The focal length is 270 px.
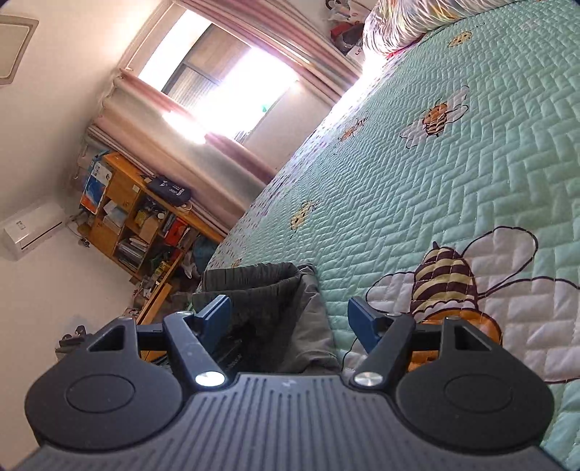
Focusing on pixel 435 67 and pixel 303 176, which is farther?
pixel 303 176

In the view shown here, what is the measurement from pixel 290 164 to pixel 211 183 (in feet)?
3.958

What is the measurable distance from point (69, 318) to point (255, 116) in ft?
8.613

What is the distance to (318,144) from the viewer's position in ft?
3.555

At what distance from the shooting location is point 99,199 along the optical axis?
2185 mm

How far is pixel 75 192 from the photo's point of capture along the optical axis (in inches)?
99.42

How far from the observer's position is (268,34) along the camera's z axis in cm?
192.4

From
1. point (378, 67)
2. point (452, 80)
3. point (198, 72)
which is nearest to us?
point (452, 80)

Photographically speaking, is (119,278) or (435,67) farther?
(119,278)

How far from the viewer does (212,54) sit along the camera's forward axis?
2638 mm

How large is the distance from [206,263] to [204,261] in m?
0.025

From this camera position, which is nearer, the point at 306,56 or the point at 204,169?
the point at 306,56

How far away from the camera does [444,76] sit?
364mm

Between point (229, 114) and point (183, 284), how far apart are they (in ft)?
6.207

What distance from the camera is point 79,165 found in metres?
2.386

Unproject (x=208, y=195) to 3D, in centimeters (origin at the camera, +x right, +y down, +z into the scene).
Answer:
(-76.7, -37.9, 245.1)

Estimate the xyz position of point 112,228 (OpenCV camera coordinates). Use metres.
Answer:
(-1.808, -0.074, 2.318)

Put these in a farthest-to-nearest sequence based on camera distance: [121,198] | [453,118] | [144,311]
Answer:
[121,198] > [144,311] > [453,118]

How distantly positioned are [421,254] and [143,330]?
0.199m

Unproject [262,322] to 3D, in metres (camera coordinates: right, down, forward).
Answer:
(-0.029, 0.088, 0.263)

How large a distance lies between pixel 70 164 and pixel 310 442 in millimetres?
3561

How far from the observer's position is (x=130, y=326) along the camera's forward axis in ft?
0.231

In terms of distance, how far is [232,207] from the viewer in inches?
96.69
